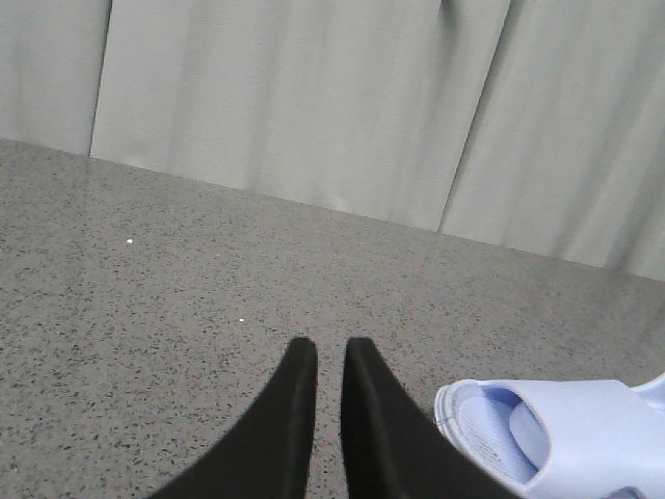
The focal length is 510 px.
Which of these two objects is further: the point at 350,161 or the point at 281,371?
the point at 350,161

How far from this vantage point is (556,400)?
0.285 m

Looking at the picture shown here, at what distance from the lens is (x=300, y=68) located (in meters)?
0.602

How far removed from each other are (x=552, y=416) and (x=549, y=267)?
435 mm

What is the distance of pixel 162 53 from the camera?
21.72 inches

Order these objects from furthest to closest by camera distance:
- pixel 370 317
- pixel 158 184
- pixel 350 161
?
pixel 350 161 → pixel 158 184 → pixel 370 317

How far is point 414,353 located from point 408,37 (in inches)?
14.66

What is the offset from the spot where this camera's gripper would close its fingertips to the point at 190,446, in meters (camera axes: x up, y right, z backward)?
(-0.075, -0.070, -0.140)

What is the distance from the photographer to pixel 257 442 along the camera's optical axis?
0.073m

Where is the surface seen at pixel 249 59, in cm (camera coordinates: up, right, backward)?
(18.9, -9.3, -57.4)

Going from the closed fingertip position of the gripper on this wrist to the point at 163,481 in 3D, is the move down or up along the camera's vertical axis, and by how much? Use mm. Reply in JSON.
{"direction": "down", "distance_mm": 81}

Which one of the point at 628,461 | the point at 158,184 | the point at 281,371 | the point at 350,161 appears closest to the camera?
the point at 281,371

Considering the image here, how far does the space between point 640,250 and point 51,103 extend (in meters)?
0.789

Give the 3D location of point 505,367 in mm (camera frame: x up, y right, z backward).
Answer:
(-109, 136, -406)

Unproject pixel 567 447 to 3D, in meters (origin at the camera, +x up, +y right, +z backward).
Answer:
(-0.106, 0.113, -0.250)

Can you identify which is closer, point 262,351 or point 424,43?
point 262,351

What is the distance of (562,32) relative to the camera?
607 millimetres

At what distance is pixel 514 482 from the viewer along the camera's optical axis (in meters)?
0.248

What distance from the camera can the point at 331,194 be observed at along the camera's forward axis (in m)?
0.655

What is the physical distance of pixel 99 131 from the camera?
0.578 m

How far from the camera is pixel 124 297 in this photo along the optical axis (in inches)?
14.00

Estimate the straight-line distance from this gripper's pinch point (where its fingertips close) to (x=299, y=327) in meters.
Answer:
0.267

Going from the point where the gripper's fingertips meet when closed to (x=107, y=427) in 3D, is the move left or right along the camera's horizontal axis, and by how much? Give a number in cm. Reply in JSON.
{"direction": "left", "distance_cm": 11.0}

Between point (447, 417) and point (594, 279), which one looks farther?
point (594, 279)

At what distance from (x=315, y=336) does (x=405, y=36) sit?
0.378m

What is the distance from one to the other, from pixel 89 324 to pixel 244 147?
1.098ft

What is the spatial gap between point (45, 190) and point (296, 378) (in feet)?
1.540
